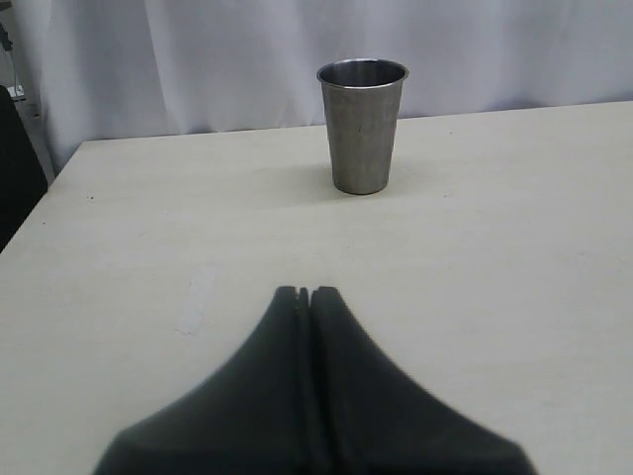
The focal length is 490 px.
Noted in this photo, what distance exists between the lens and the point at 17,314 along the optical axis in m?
0.39

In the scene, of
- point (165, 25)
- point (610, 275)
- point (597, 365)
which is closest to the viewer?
point (597, 365)

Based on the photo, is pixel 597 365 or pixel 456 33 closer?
pixel 597 365

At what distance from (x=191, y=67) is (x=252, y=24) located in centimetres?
9.5

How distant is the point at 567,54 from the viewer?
2.194 feet

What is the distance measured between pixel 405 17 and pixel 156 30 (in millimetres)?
304

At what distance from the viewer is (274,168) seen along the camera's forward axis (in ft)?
1.89

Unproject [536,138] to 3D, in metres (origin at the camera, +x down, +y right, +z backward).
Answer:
(-0.097, 0.279, -0.617)

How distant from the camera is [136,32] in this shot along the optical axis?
586mm

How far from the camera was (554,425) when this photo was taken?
285 mm

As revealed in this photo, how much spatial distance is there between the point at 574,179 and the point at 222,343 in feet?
1.33

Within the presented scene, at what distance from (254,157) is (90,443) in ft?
1.24

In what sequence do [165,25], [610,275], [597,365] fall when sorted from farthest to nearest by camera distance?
1. [165,25]
2. [610,275]
3. [597,365]

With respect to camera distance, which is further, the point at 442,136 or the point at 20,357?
the point at 442,136

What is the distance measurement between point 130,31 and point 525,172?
0.49 metres

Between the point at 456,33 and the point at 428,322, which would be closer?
the point at 428,322

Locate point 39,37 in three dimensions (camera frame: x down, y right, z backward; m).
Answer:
(-0.210, -0.325, -0.581)

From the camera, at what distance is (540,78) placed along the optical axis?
2.246ft

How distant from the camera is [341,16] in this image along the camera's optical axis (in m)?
0.60

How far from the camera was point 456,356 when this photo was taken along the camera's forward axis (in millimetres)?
329

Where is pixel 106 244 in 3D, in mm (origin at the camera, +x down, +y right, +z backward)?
(28, -196, -462)

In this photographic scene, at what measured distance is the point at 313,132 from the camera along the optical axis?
0.66 meters

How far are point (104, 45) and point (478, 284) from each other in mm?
506
